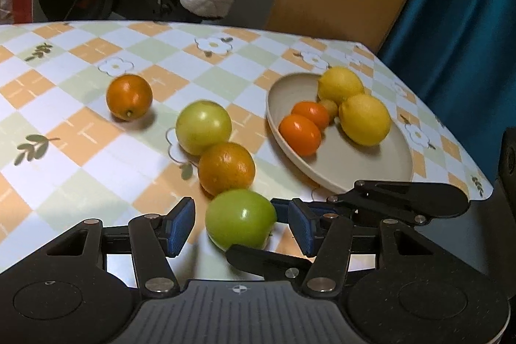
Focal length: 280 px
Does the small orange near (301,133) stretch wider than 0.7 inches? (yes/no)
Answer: Yes
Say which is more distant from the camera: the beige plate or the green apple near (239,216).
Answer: The beige plate
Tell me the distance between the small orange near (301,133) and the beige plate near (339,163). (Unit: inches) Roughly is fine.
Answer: Roughly 3 inches
